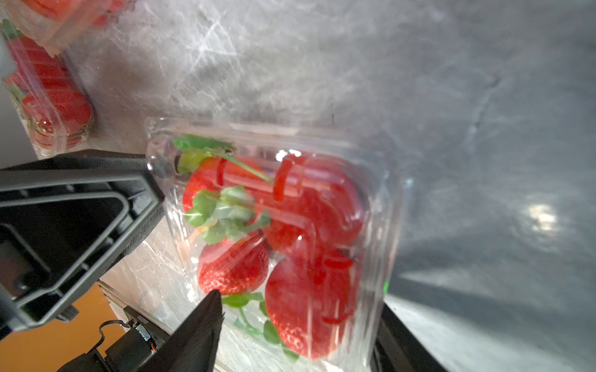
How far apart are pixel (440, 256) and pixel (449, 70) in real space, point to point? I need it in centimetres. The vector from pixel (440, 256) to pixel (449, 70) has a length of 6.1 cm.
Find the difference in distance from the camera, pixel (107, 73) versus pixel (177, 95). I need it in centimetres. Pixel (107, 73) is more remote from the camera than pixel (177, 95) by 3.5 cm.
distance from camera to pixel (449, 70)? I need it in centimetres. Pixel (449, 70) appears at a camera distance of 6.1 cm.
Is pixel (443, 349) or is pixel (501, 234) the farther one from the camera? Out of pixel (443, 349) and pixel (501, 234), the one further from the camera is pixel (443, 349).
